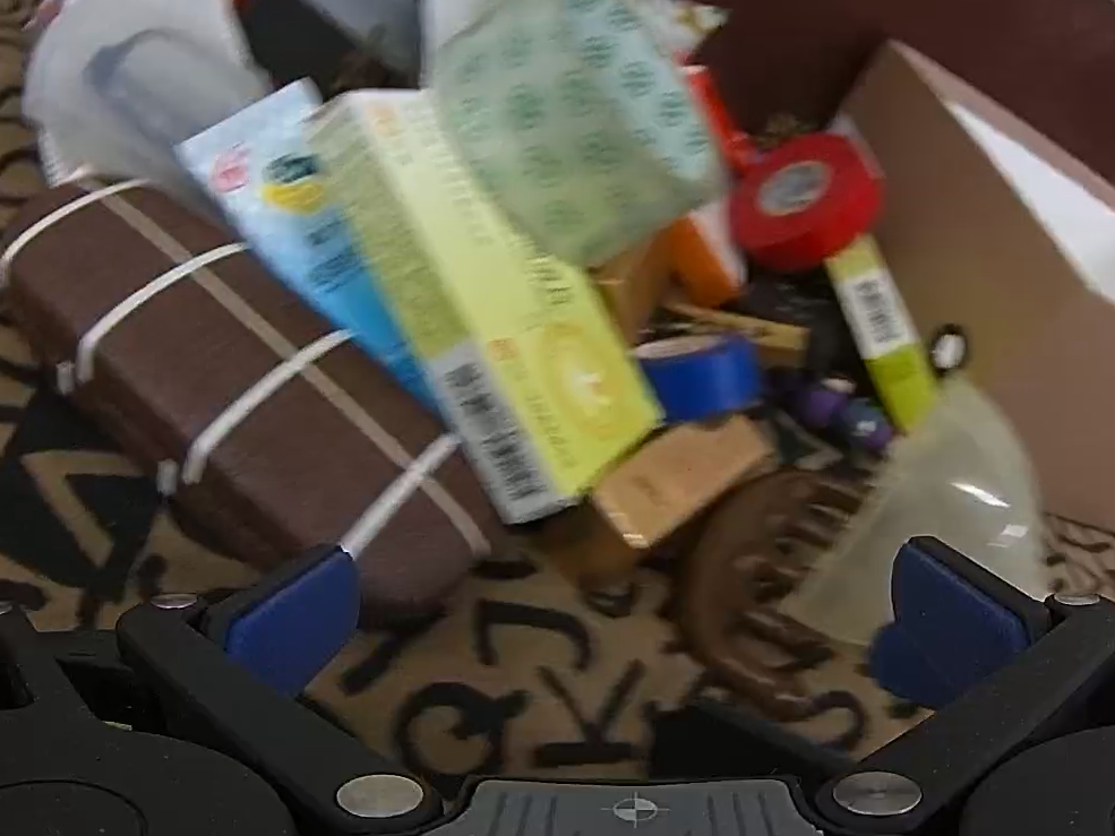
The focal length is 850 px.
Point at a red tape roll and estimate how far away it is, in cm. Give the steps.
Pixel: (811, 194)
Edges: (742, 248), (864, 158)
Apparent span = sqrt((864 - 742)^2 + (248 - 158)^2) = 152 px
Physical span: about 7.0 cm
Depth = focal length * physical span / apparent span = 850 * 7.0 / 152 = 39.1 cm
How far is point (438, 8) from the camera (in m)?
0.30
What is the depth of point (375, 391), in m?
0.21
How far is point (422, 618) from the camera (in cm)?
20.4
